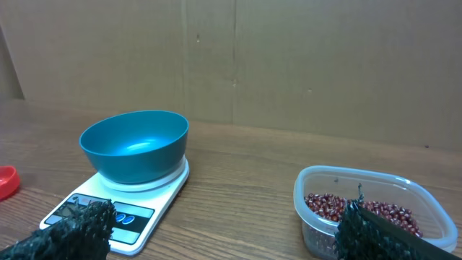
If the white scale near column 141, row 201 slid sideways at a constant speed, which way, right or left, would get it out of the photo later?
right

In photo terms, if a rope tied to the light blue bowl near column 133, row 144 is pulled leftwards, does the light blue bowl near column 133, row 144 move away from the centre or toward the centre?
away from the centre

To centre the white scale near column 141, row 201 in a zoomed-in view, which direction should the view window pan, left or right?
left

